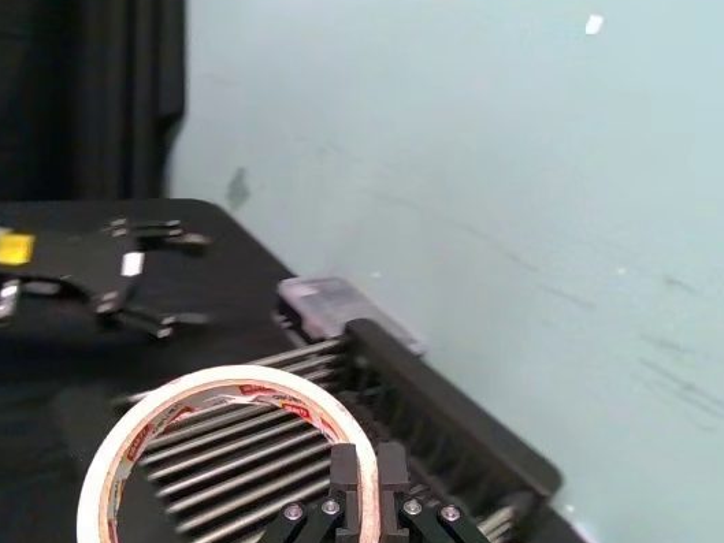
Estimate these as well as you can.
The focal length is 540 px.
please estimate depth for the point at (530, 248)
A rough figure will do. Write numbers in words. forty-five centimetres
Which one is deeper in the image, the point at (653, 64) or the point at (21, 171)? the point at (21, 171)
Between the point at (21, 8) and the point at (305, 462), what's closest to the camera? the point at (305, 462)
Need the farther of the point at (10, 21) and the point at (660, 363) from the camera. the point at (10, 21)
